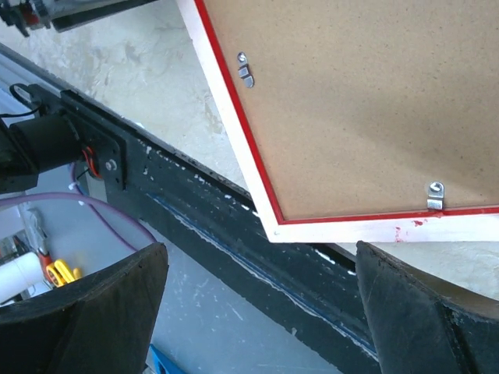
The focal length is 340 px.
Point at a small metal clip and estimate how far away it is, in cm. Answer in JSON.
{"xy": [436, 187], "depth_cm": 19.0}
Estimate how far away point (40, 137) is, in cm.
37.6
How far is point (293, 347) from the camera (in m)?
0.339
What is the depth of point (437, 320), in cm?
7.8
